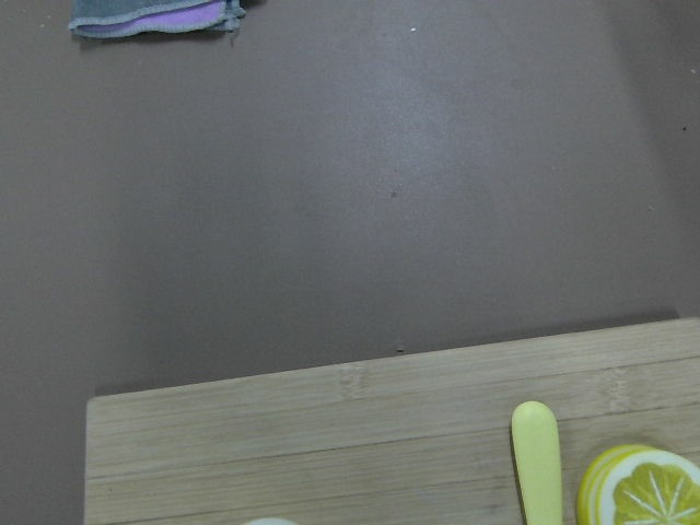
Taking depth into account, point x=669, y=201 and point x=630, y=104 are 6.8 centimetres apart.
The estimated distance from point x=628, y=442 to point x=476, y=331 is 9.0 centimetres.
In this image, the depth of point x=423, y=374 is roughly 26.3 centimetres.
